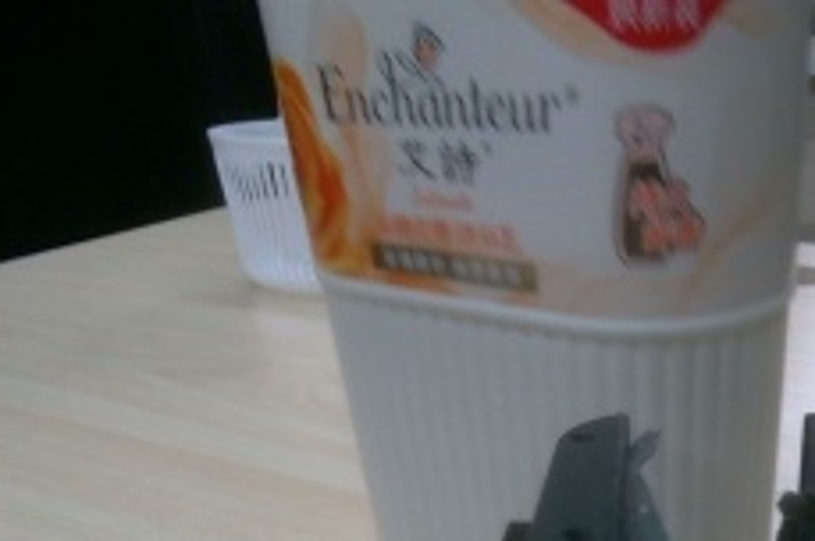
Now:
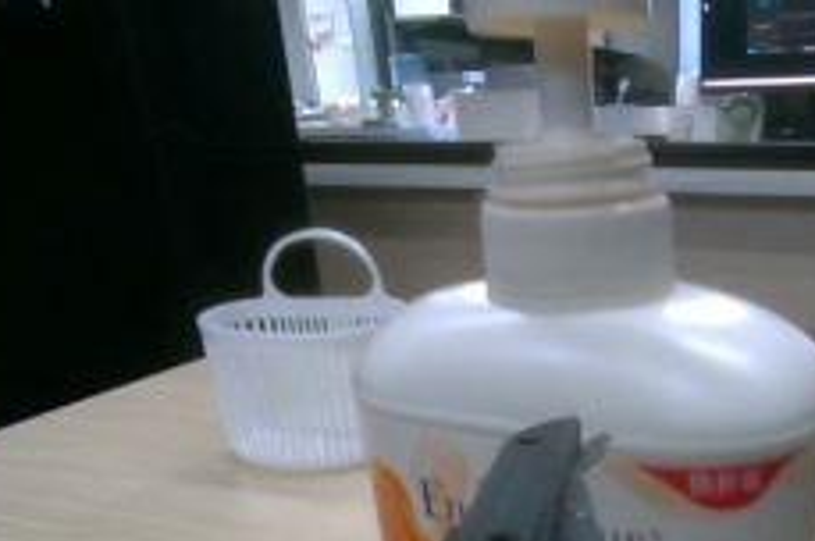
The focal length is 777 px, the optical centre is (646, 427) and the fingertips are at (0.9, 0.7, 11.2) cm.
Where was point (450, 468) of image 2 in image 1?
[346, 46]
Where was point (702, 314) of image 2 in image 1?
out of view
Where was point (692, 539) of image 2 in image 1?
[614, 94]
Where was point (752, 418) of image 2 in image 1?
out of view
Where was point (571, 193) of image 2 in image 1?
out of view
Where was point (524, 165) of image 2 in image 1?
out of view
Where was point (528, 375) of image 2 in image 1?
out of view
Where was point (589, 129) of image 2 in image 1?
out of view
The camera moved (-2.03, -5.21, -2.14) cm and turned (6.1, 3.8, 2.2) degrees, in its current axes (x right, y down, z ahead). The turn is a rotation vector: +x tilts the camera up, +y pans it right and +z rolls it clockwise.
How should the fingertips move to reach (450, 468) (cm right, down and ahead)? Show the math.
Same point in image 1: (346, 46)
Lens distortion: small
Without the rotation = (346, 46) rotated by (-6.1, -3.8, -2.2) degrees = (287, 147)
Disparity in y = 147 − 468 = -321 px
Pixels from centre = 147 − 427 = -280 px
Depth = (focal length × move down − pixels from centre × move ahead) ÷ disparity = (777 × (-5.21) − (-280) × (-2.14)) ÷ (-321) = (-4048.17 − 599.2) ÷ (-321) = -4647.37 ÷ (-321) = 14.5 cm
Right of the camera = (x − centre x) × depth ÷ focal length = (450 − 646) × 14.5 ÷ 777 = -3.7 cm
Down from the camera = (y − centre y) × depth ÷ focal length = (468 − 427) × 14.5 ÷ 777 = 0.8 cm
From the fingertips = (right, down, depth) − fingertips = (-3.7, 0.8, 14.5) − (0.9, 0.7, 11.2) = (-4.6, 0.1, 3.3) cm
If I closed now, would that point be between the fingertips? no
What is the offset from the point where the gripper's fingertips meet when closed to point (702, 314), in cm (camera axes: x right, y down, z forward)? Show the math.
Same point in image 1: out of view, so can't triangulate
Estimated depth ≈ 13.8 cm
Right of the camera = (x − centre x) × depth ÷ focal length = (702 − 646) × 13.8 ÷ 777 = 1.0 cm
Down from the camera = (y − centre y) × depth ÷ focal length = (314 − 427) × 13.8 ÷ 777 = -2.0 cm
From the fingertips = (right, down, depth) − fingertips = (1.0, -2.0, 13.8) − (0.9, 0.7, 11.2) = (0.1, -2.7, 2.6) cm
If I closed now, would that point be between the fingertips? no
